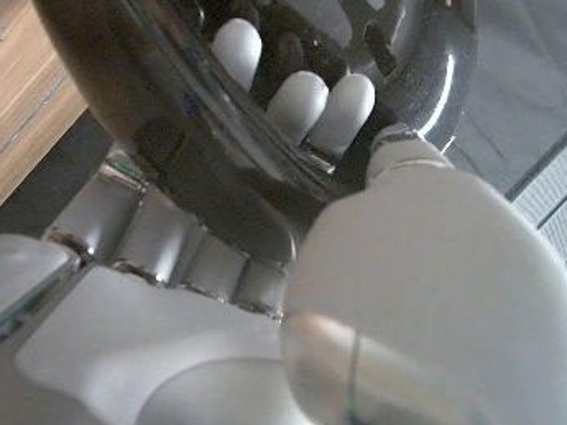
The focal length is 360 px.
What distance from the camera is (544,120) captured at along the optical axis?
969mm

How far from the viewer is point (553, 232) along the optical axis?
163.2 cm

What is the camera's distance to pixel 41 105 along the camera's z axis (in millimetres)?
415

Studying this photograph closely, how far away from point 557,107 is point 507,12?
262 mm

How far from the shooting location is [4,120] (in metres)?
0.349

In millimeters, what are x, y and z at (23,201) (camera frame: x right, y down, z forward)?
(-517, -21, 669)

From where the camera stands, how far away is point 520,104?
0.939 metres

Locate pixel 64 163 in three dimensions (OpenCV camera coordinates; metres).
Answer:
(-0.435, -0.090, 0.675)

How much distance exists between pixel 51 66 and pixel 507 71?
950 millimetres

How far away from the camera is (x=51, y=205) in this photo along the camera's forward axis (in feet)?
2.256

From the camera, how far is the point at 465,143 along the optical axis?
0.930m

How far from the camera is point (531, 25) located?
896 millimetres

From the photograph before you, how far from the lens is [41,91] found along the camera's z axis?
1.251ft

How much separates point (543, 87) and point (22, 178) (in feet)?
3.799

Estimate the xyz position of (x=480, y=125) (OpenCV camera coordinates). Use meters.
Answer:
(0.461, -0.193, 0.926)
